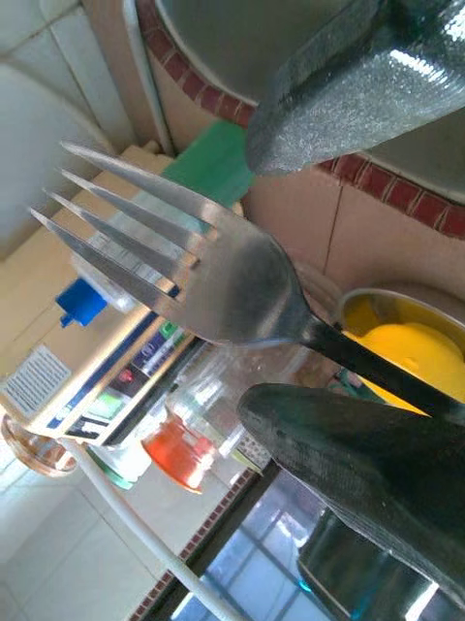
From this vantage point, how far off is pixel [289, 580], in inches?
35.3
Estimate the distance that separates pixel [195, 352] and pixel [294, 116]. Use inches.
16.9
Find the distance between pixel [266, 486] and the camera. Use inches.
35.6
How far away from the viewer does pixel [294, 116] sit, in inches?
2.9
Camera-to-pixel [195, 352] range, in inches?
19.4
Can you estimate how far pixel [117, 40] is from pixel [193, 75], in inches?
3.3
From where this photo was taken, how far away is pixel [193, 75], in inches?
12.5
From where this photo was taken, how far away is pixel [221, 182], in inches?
12.2
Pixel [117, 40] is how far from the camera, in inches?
13.3
